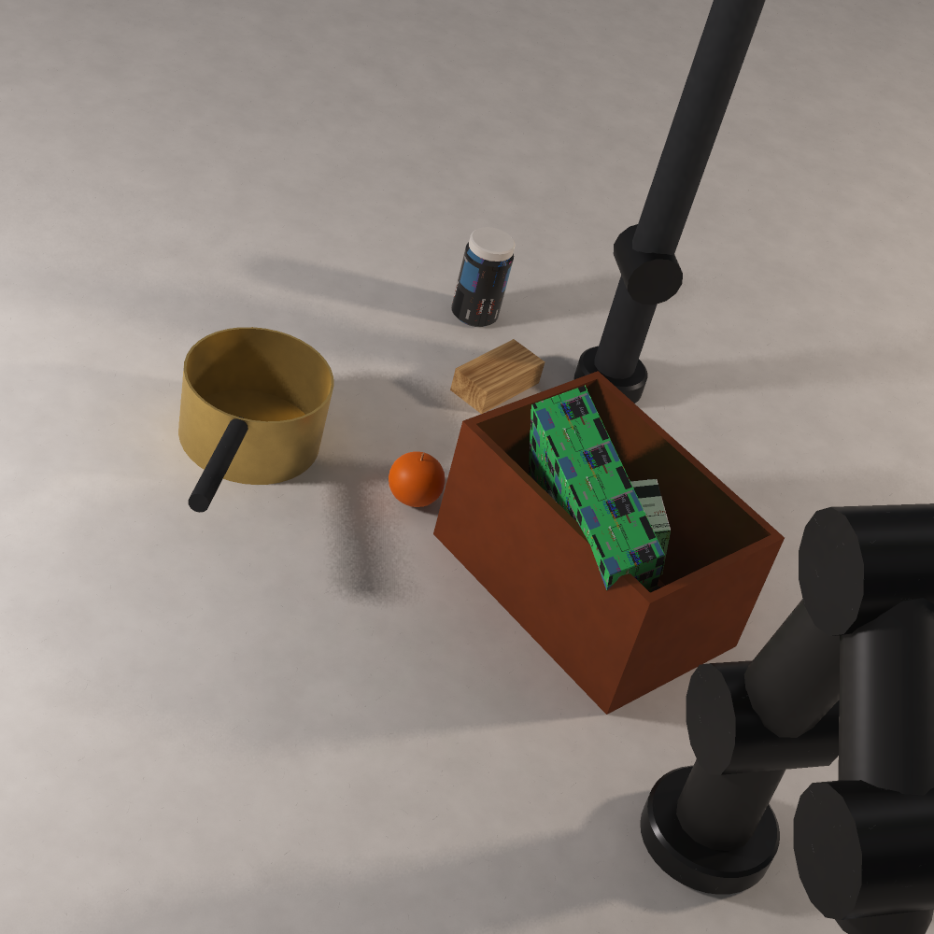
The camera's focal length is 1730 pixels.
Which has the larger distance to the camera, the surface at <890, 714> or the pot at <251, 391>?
The pot at <251, 391>.

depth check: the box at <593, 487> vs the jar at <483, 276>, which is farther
The jar.

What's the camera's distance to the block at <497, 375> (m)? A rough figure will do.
~2.1 m.

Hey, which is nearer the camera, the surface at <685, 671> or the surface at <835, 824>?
The surface at <835, 824>.

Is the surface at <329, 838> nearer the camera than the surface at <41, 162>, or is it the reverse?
The surface at <329, 838>.

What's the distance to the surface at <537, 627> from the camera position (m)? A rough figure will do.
~1.9 m.

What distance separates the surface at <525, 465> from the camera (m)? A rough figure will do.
~2.0 m.

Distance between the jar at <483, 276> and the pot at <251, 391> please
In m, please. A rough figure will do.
~0.3 m.

